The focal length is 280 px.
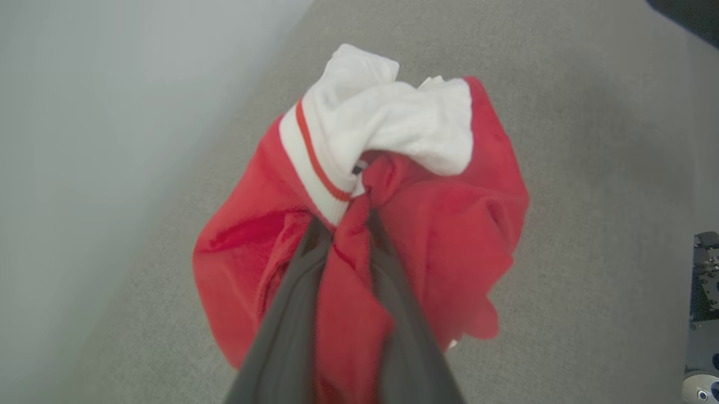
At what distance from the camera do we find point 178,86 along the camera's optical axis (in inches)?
16.73

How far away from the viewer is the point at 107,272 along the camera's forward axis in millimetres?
418

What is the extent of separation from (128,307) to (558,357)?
1.299 ft

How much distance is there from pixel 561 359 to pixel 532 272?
66mm

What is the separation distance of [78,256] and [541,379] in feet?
1.864

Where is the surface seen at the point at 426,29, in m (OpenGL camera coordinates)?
(0.089, 0.212, -0.353)

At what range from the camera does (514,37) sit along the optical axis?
32.9 cm

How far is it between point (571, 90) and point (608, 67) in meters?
0.063

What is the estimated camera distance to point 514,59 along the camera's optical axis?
314 mm

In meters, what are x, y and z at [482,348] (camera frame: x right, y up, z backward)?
(0.096, -0.120, -0.206)

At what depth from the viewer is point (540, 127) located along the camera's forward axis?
0.901ft

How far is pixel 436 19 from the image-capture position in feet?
1.177

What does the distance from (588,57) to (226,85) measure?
546 mm

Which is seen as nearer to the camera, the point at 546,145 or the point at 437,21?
the point at 546,145

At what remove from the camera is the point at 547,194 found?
247 mm

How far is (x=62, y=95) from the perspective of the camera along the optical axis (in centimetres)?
30.3

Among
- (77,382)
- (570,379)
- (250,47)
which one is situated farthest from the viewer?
(250,47)

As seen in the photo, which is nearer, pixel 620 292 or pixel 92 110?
pixel 620 292

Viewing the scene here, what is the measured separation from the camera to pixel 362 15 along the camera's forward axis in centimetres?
39.0

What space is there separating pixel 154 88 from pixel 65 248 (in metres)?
0.254

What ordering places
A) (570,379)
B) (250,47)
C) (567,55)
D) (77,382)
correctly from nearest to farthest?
(570,379), (77,382), (567,55), (250,47)

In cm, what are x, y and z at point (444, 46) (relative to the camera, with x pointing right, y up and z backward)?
(10.6, 18.0, -33.5)

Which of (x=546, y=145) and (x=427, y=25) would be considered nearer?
(x=546, y=145)
